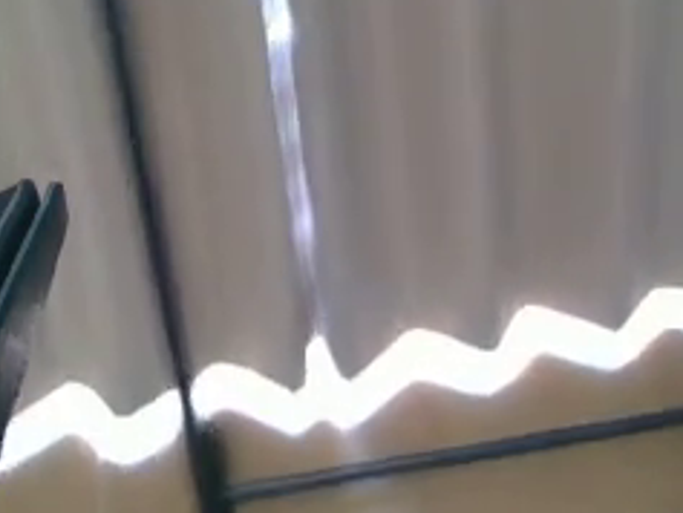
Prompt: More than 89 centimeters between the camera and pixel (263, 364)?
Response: yes

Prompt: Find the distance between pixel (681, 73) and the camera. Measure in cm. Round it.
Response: I'd say 108 centimeters.

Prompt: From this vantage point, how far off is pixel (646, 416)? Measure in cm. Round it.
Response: That's 113 centimeters.

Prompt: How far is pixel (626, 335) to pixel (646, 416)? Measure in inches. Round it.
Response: About 6 inches, straight-line.

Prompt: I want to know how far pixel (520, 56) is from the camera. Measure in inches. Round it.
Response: It's about 41 inches away.

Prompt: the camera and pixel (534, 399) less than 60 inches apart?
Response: yes

